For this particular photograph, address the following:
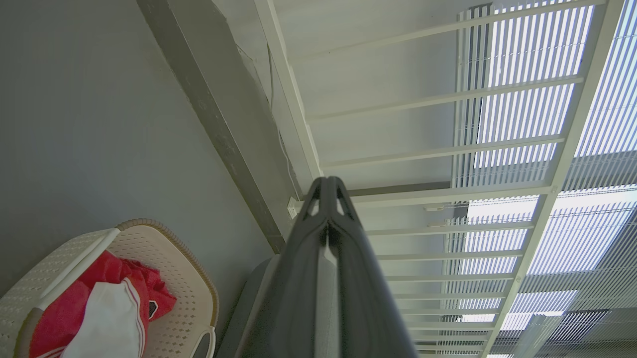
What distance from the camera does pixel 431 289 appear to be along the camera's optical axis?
130.3cm

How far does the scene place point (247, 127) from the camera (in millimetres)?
779

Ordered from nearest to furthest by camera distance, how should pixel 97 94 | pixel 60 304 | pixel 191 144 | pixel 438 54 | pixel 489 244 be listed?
1. pixel 60 304
2. pixel 97 94
3. pixel 191 144
4. pixel 438 54
5. pixel 489 244

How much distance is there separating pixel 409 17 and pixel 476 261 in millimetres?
1127

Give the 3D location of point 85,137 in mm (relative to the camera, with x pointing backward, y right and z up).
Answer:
(-401, -397, 58)

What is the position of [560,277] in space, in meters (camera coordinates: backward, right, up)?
(-1.263, 1.349, -0.591)

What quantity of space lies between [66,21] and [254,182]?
0.549 meters

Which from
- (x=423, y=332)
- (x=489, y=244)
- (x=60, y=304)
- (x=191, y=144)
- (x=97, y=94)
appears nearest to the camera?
(x=60, y=304)

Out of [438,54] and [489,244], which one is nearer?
[438,54]

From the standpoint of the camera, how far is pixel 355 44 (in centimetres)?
62.1

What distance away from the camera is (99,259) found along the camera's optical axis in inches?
14.02

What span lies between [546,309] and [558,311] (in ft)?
0.273

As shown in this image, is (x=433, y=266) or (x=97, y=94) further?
(x=433, y=266)

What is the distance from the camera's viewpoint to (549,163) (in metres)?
0.821

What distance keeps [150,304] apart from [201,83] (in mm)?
502

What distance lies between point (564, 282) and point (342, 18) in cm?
180.2

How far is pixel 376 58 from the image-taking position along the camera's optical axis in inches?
34.32

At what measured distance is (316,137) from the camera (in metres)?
1.097

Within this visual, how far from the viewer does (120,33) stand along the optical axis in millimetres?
479

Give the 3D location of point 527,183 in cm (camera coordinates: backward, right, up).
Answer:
(-84.8, 75.8, -4.5)

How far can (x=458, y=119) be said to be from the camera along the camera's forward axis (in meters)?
0.823

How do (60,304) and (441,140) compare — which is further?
(441,140)

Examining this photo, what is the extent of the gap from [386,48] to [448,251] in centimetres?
95.7
